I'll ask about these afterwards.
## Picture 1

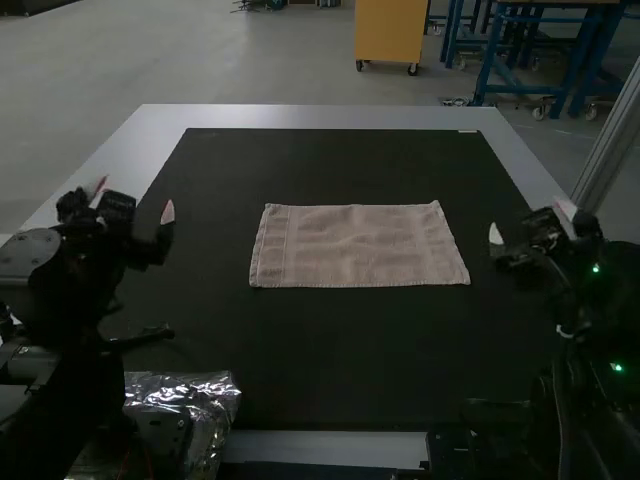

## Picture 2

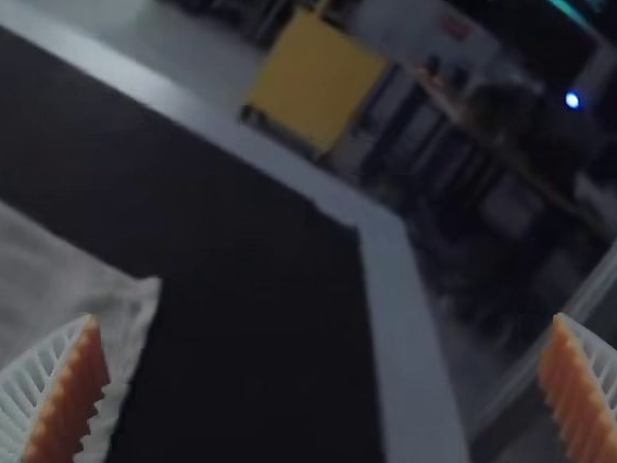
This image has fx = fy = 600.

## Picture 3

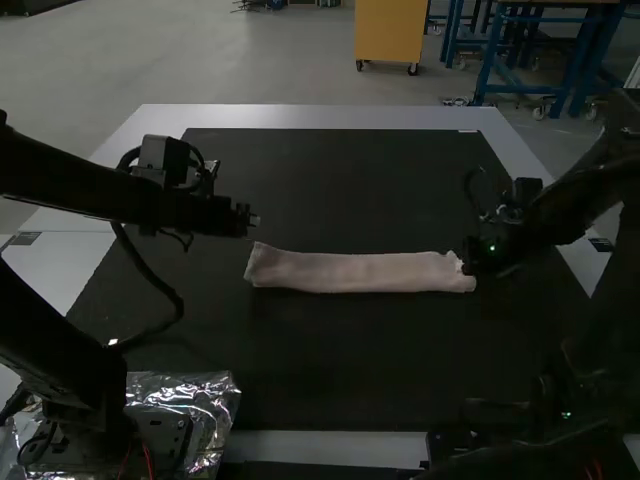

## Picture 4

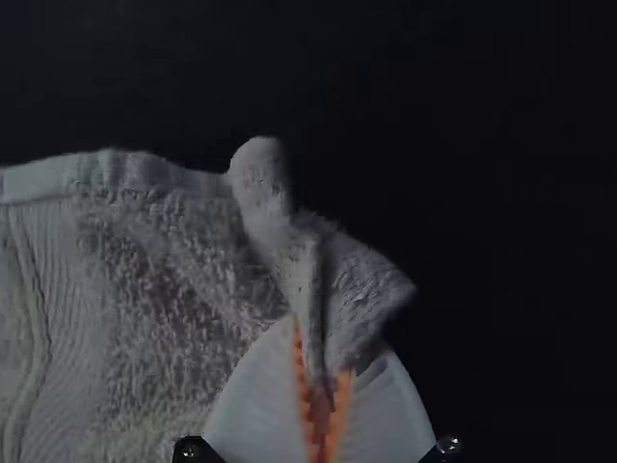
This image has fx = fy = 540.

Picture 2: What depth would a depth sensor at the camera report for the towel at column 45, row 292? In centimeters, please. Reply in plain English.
41.1 centimetres from the camera.

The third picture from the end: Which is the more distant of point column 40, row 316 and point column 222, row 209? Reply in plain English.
Probably point column 222, row 209.

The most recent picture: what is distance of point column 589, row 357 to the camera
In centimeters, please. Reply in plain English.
It's about 10.5 centimetres away.

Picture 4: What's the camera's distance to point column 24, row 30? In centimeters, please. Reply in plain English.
Maybe 15.1 centimetres.

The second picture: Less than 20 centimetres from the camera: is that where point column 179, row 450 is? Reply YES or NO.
NO.

